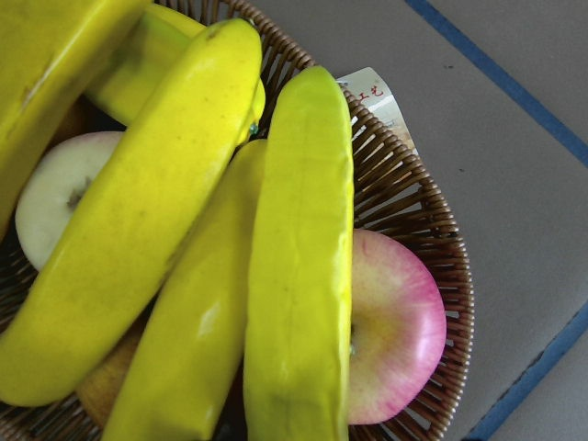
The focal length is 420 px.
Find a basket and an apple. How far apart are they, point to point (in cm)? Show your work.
Basket: pixel (401, 204), depth ≈ 21.9 cm
Apple: pixel (399, 322), depth ≈ 16.0 cm
Difference across the image ≈ 4.9 cm
Depth difference = 21.9 − 16.0 = 5.9 cm
Straight-line distance = √(difference across the image² + depth difference²) = √(4.9² + 5.9²) = 7.7 cm
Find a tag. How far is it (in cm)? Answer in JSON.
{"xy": [364, 83], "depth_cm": 25.5}
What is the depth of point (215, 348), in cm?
14.2
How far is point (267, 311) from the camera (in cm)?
13.3
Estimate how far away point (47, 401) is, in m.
0.158
